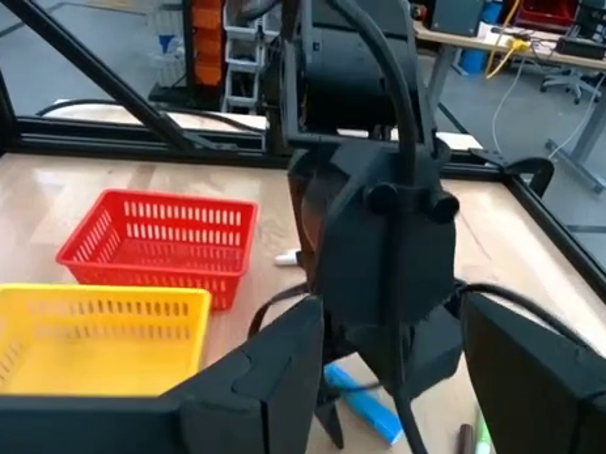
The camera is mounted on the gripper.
Pointing the fingers straight at the yellow tray at (55,339) calls for a shift of 24.6 cm left and 13.9 cm down.
The along-axis distance from the fingertips to the yellow tray at (55,339) works out to 18.9 cm.
